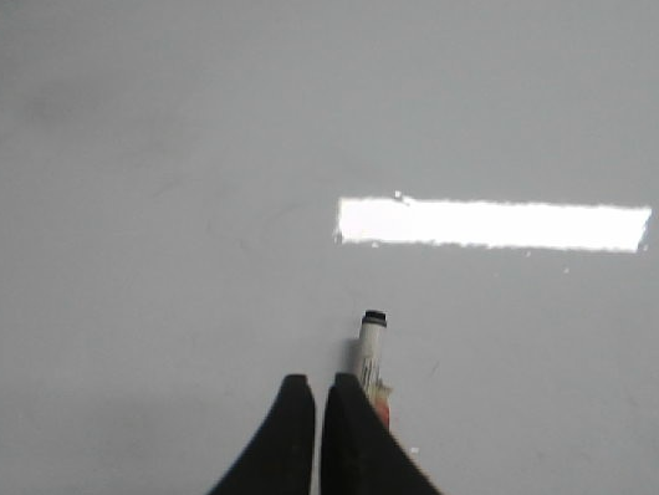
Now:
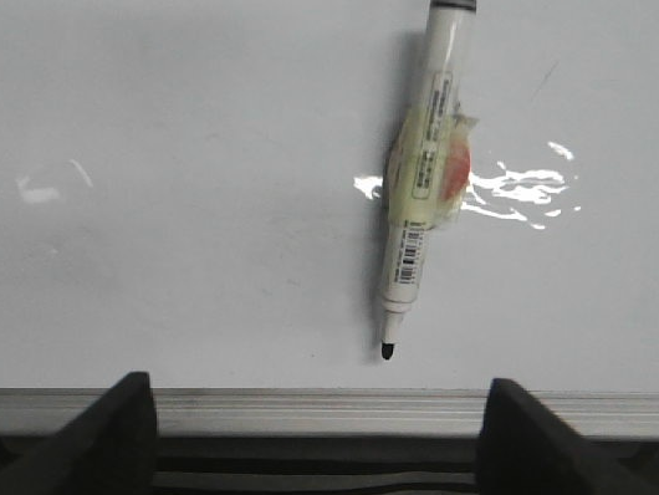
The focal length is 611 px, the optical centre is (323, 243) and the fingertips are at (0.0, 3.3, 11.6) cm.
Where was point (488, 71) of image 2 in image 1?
[397, 363]
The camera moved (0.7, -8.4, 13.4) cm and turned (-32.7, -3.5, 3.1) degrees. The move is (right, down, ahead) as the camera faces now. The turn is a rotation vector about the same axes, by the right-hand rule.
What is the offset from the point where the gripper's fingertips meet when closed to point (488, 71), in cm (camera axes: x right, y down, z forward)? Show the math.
Same point in image 1: (397, 363)
Lens distortion: small
Corrected for the turn = (397, 363) rotated by (32.7, 3.5, -3.1) degrees = (438, -5)
Disparity in y = -5 - 71 = -76 px
Pixels from centre = -5 - 243 = -248 px
Depth = (focal length * move down - pixels from centre * move ahead) / disparity = (611 * (-8.4) - (-248) * 13.4) / (-76) = (-5132.4 - (-3323.2)) / (-76) = -1809.2 / (-76) = 23.8 cm
Right of the camera = (x - centre x) * depth / focal length = (488 - 323) * 23.8 / 611 = 6.4 cm
Down from the camera = (y - centre y) * depth / focal length = (71 - 243) * 23.8 / 611 = -6.7 cm
From the fingertips = (right, down, depth) - fingertips = (6.4, -6.7, 23.8) - (0.0, 3.3, 11.6) = (6.4, -10.0, 12.2) cm
Would closing now pinch that exact spot? no
